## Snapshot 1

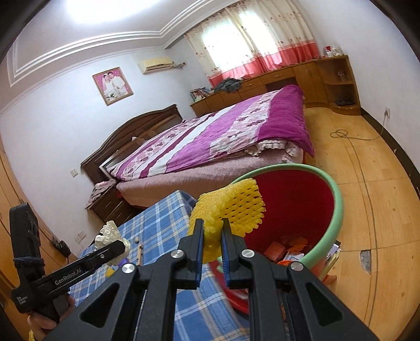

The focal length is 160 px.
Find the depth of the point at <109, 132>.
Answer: 1.95 m.
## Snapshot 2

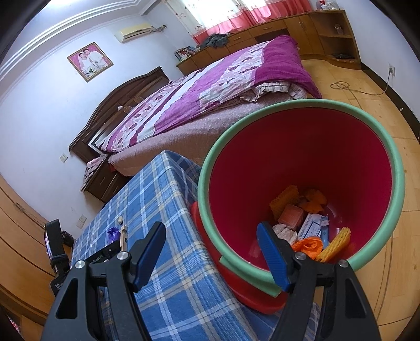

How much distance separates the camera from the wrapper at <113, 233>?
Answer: 0.28 m.
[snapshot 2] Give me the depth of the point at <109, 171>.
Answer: 1.57 m.
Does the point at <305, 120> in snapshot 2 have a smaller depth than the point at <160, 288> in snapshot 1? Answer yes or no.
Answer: No.
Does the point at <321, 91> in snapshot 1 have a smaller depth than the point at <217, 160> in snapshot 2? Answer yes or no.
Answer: No.
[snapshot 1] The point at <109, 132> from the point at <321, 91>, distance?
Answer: 3.27 m.
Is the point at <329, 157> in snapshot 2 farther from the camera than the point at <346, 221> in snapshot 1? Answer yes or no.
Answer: No.
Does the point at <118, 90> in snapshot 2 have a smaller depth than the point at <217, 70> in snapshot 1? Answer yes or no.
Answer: Yes.
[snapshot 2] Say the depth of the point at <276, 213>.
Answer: 0.34 m.
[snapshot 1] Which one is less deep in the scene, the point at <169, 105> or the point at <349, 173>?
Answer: The point at <349, 173>.
